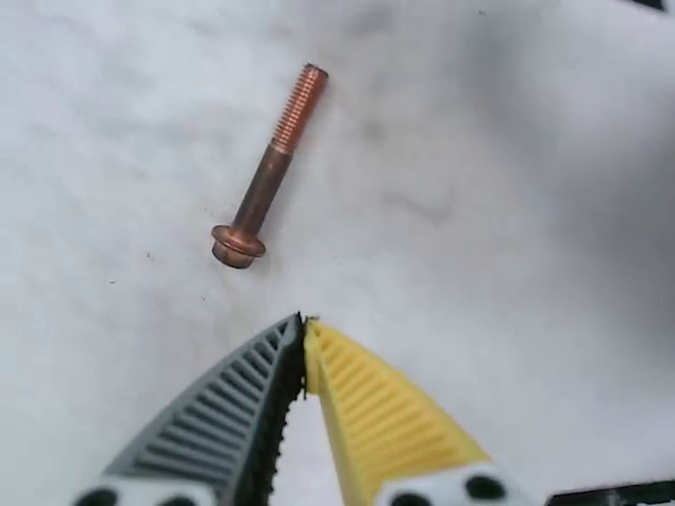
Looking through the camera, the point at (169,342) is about 0.21 m away.
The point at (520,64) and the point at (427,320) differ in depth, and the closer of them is the point at (520,64).
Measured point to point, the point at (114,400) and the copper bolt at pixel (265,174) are 0.13 m apart.
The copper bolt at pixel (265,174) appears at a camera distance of 0.17 m.
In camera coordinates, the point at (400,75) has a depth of 0.16 m.
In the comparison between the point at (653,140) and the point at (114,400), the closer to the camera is the point at (653,140).
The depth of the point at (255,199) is 0.17 m.
